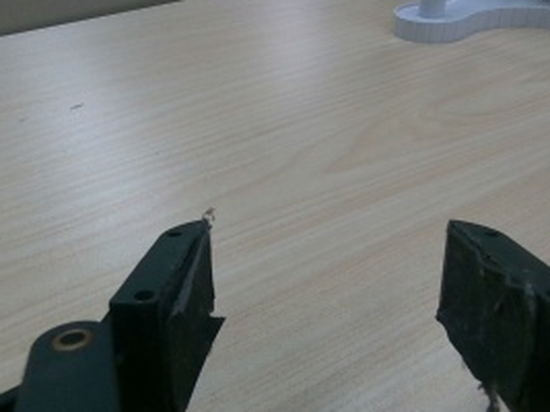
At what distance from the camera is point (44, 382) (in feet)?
0.194

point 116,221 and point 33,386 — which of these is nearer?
point 33,386

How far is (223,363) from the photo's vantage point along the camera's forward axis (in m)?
0.139

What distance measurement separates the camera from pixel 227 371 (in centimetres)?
13.7

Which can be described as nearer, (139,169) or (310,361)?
(310,361)

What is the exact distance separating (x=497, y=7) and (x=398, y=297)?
0.306 m

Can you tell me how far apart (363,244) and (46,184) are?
0.159 meters

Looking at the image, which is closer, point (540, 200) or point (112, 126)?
point (540, 200)

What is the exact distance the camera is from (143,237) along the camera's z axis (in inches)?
7.46

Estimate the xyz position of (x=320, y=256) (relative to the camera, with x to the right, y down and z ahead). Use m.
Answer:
(0.018, 0.020, 0.173)

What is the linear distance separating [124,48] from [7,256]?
0.801 ft

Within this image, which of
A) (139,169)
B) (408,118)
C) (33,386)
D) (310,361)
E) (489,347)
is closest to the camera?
(33,386)

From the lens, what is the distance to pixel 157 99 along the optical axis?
0.968 ft

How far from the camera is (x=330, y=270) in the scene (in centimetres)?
16.7

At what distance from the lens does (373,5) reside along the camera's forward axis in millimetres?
429

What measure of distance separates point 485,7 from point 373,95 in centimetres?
16.1

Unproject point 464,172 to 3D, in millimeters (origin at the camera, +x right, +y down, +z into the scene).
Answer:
(90, -16, 210)

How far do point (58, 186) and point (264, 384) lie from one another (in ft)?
0.495

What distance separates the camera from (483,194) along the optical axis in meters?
0.195

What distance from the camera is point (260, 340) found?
145mm

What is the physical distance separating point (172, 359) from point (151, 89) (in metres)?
0.266

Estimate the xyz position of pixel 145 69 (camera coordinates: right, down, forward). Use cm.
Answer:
(-9.6, -10.2, 33.9)

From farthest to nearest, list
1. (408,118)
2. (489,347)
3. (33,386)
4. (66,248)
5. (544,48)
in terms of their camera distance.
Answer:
(544,48) > (408,118) > (66,248) > (489,347) > (33,386)
